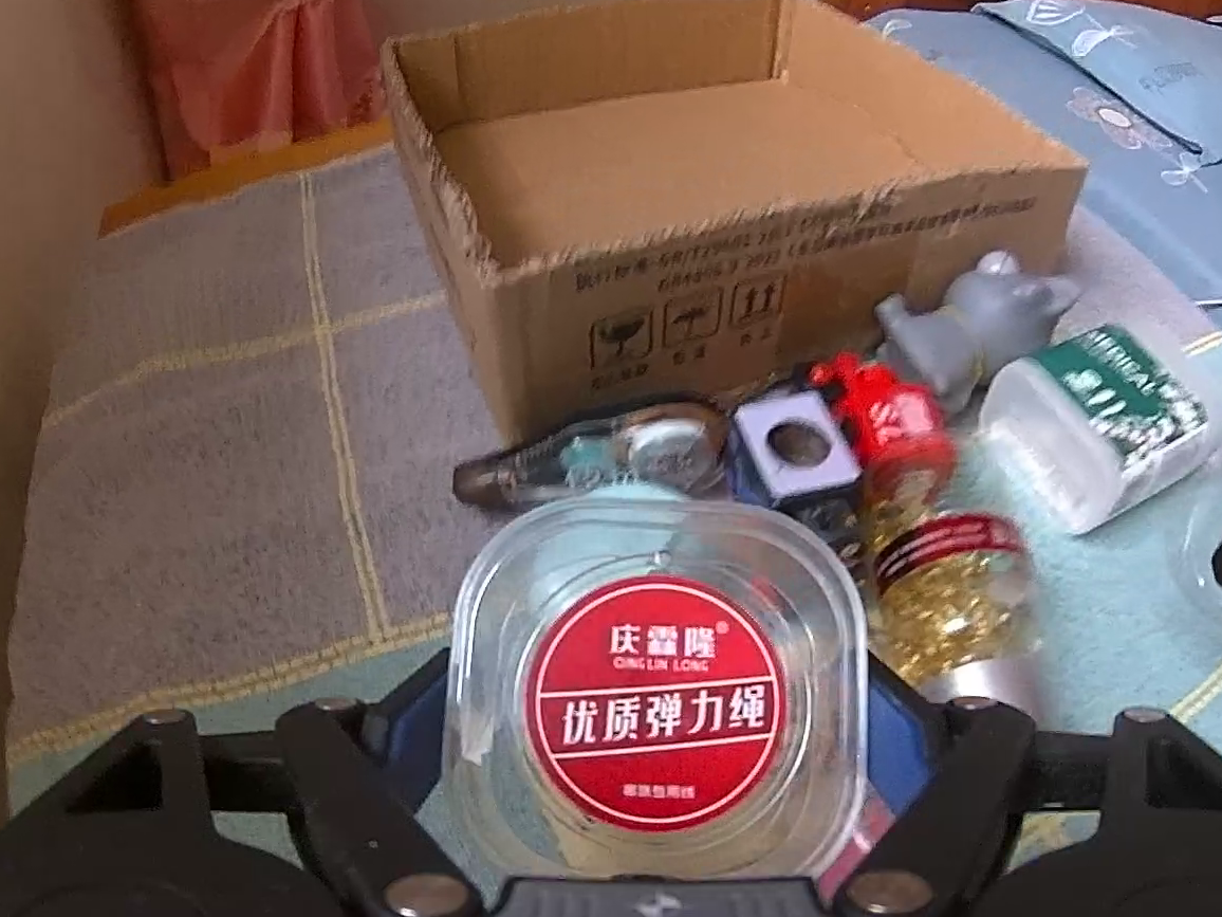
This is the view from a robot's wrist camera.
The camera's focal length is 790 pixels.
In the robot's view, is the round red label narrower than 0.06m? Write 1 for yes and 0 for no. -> 1
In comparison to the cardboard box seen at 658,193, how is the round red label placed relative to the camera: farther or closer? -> closer
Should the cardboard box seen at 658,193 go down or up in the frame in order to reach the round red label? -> down
